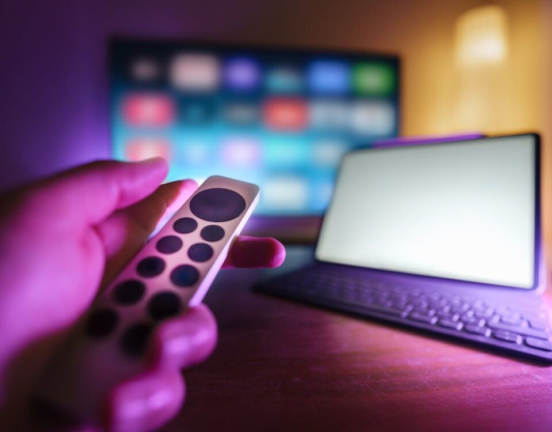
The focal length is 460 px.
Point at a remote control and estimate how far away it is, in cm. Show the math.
Pixel: (147, 296)
Endpoints: (57, 407), (244, 182)
Size in pixels = √((244 - 57)² + (407 - 182)²) = 293 px
Physical size ≈ 10.5 cm
Distance from the camera = focal length × physical size / size in pixels = 460 × 10.5 / 293 = 16.5 cm
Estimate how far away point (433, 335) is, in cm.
19.8
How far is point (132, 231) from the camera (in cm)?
19.7
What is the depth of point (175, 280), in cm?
17.0
